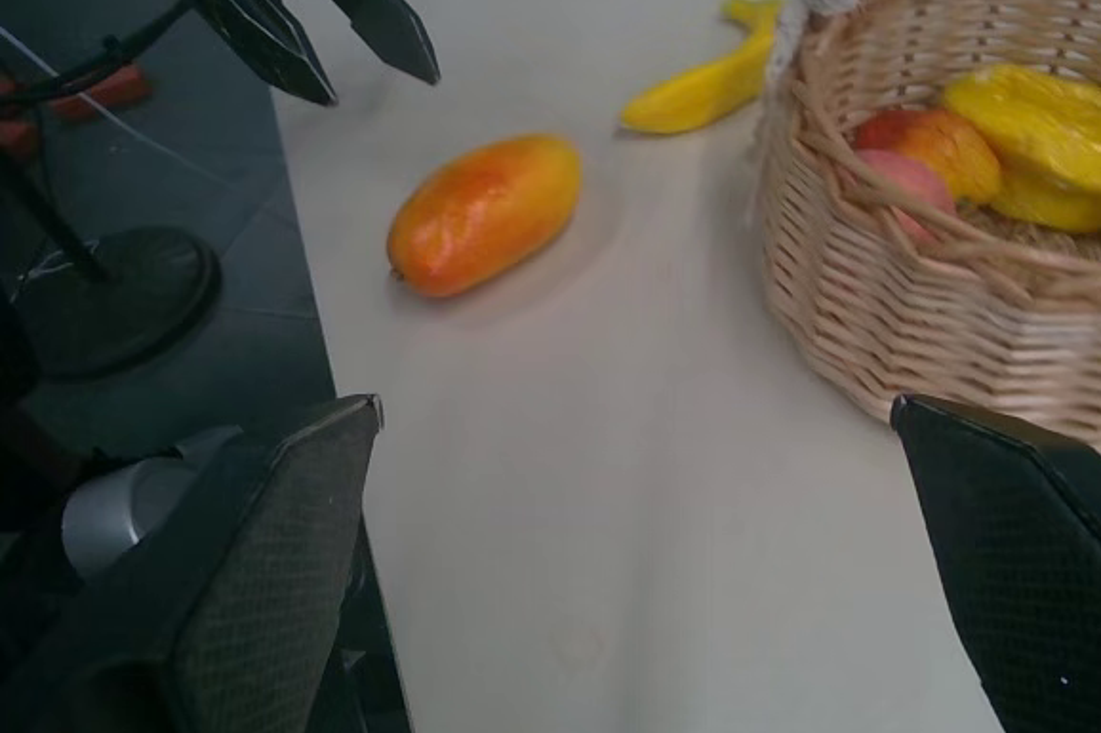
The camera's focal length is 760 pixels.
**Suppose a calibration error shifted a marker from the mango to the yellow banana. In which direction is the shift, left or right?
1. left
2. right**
2

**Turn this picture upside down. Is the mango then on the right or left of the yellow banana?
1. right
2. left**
1

